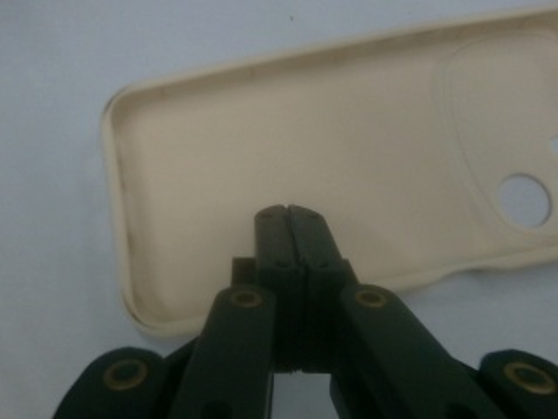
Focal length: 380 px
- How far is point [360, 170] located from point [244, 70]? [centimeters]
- 4.5 cm
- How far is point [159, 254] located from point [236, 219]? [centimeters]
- 2.2 cm
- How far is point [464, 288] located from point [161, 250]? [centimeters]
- 7.8 cm
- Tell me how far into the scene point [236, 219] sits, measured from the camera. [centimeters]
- 10.3 cm
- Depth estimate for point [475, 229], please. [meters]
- 0.102 m
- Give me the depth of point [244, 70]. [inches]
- 4.4 in
